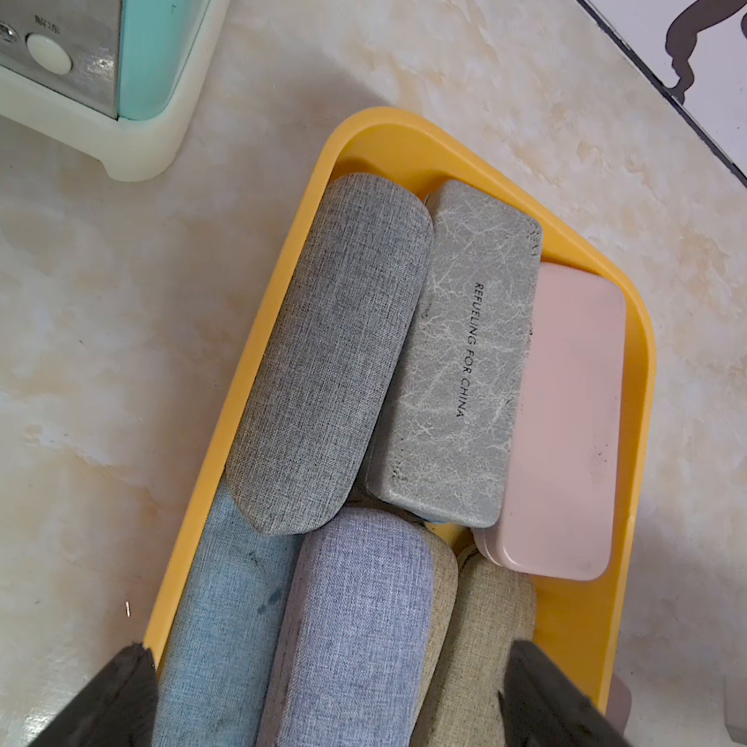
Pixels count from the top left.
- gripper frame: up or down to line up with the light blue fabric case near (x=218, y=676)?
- In gripper coordinates, pointing straight at the light blue fabric case near (x=218, y=676) requires the gripper to move down.
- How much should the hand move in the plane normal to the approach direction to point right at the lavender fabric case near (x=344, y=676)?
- To center the lavender fabric case near (x=344, y=676) on the tool axis, the gripper moves 1.0 cm to the right and 8.7 cm down.
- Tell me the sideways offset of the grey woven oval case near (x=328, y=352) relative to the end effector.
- Measured left/right from the fingertips, the grey woven oval case near (x=328, y=352) sits 0.4 cm to the right.
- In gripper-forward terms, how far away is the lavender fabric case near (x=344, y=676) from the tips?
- Only counting the approach direction, the lavender fabric case near (x=344, y=676) is forward of the fingertip plane by 6.2 cm.
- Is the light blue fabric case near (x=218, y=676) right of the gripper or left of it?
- In this image, the light blue fabric case near (x=218, y=676) sits on the gripper's left.
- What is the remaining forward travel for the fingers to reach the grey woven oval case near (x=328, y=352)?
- For the fingertips to be even with the grey woven oval case near (x=328, y=352), the arm must advance 12.8 cm.
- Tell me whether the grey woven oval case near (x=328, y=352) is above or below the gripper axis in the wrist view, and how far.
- To line the gripper up with the grey woven oval case near (x=328, y=352) in its own frame, it must move 1.4 cm up.
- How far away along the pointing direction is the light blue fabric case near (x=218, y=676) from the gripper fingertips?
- Ignoring sideways offset, the light blue fabric case near (x=218, y=676) is ahead of the fingertips along the tool axis by 7.6 cm.
